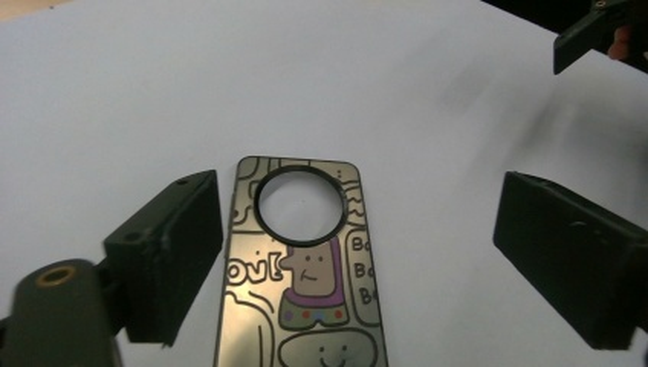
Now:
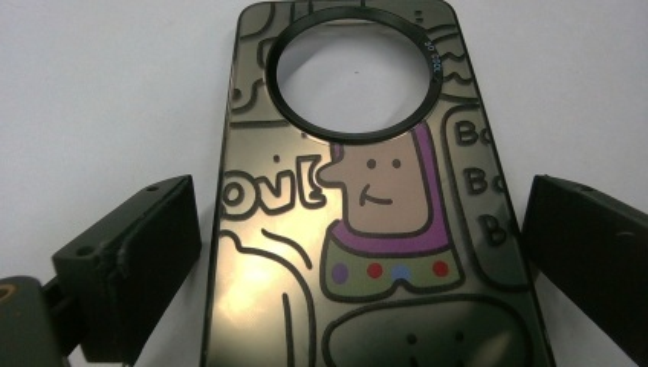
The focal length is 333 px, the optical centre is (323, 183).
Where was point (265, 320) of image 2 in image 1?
[248, 339]
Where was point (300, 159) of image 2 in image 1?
[270, 254]
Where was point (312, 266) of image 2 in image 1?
[274, 311]
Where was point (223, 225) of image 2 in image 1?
[228, 288]
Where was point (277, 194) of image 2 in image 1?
[257, 272]
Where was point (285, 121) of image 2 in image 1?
[262, 231]
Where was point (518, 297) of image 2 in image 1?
[374, 329]
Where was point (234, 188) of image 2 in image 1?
[234, 268]
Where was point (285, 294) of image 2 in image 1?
[259, 326]
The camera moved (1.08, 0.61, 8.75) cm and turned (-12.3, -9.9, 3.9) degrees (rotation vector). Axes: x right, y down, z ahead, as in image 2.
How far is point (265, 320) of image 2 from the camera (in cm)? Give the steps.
In image 1: (248, 339)
Lens distortion: small
Corrected for the turn = (248, 339) rotated by (12.3, 9.9, -3.9) degrees = (318, 259)
Parallax in y = 259 - 320 = -61 px
Pixels from centre = 259 - 183 = 76 px
Depth = (focal length × move down - pixels from centre × move ahead) / parallax = (333 × 0.61 - 76 × 8.75) / (-61) = (203.13 - 665) / (-61) = -461.87 / (-61) = 7.6 cm
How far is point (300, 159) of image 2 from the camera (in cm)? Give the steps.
In image 1: (270, 254)
Lens distortion: small
Corrected for the turn = (270, 254) rotated by (12.3, 9.9, -3.9) degrees = (331, 182)
Parallax in x = 331 - 300 = 31 px
Pixels from centre = 331 - 323 = 8 px
Depth = (focal length × move right - pixels from centre × move ahead) / parallax = (333 × 1.08 - 8 × 8.75) / 31 = (359.64 - 70) / 31 = 289.64 / 31 = 9.3 cm
